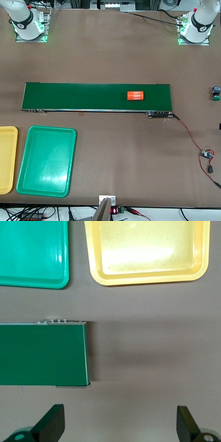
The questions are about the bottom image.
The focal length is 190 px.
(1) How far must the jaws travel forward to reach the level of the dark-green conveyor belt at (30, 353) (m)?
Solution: About 0.280 m
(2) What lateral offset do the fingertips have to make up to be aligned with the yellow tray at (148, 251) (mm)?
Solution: 46 mm right
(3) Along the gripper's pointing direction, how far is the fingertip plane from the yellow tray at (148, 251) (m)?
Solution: About 0.307 m
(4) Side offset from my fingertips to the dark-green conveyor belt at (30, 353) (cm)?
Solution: 22.8 cm left
